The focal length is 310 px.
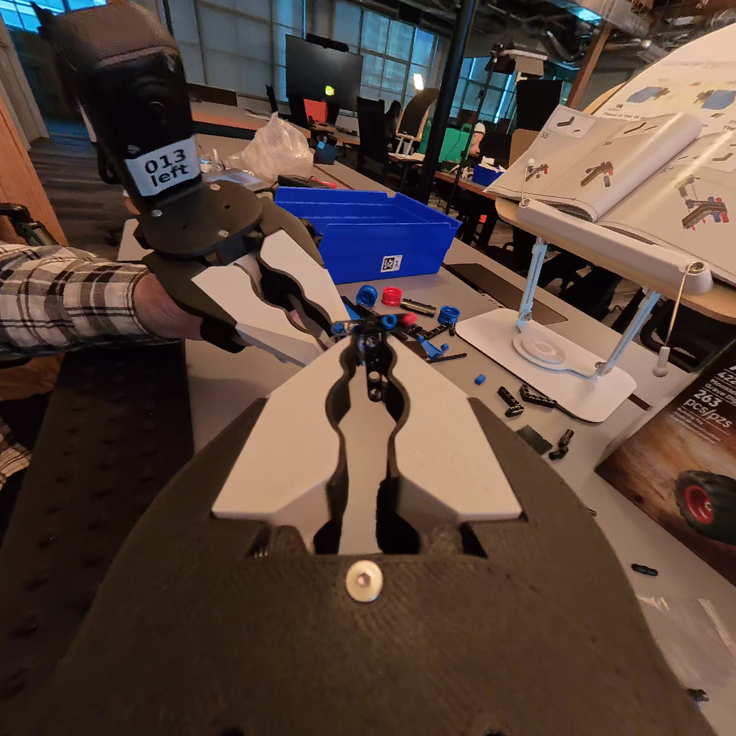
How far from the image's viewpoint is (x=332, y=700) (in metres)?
0.038

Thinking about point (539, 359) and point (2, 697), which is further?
point (539, 359)

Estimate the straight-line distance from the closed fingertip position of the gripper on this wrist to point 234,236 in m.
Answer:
0.110

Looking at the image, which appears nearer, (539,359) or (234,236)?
(234,236)

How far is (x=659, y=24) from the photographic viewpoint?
499.2 cm

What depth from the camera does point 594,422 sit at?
35.6cm

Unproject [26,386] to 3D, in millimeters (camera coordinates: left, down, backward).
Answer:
(680, 36, -615)

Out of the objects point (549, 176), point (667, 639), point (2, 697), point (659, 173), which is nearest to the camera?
point (2, 697)

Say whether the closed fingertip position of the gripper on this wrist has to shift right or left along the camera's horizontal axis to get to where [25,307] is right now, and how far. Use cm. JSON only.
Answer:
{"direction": "left", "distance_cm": 29.0}

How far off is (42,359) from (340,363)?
819 mm

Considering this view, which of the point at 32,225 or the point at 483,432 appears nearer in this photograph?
the point at 483,432

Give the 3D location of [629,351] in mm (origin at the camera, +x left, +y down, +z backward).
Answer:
(-429, -27, -507)

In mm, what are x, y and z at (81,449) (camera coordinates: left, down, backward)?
(205, 58, -221)

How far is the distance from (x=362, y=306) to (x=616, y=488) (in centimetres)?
36.6

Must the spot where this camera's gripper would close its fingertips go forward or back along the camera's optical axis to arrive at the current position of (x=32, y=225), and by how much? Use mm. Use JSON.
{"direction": "forward", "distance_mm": 282}

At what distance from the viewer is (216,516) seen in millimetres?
63

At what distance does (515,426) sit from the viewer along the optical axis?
0.335m

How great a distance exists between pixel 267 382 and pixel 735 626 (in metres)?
0.415

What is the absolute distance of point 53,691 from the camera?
0.136 feet

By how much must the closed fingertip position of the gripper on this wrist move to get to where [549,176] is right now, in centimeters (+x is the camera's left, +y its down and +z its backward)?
(-22.7, -22.4, -23.4)

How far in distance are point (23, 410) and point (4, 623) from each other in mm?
306

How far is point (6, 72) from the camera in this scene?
3.366 m

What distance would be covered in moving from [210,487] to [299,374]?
0.147 ft

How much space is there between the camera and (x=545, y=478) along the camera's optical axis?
0.071 metres

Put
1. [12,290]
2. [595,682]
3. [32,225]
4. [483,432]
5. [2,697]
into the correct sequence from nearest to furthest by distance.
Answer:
[595,682] < [483,432] < [2,697] < [12,290] < [32,225]

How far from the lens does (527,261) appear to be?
2287 millimetres

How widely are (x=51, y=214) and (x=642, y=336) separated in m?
1.791
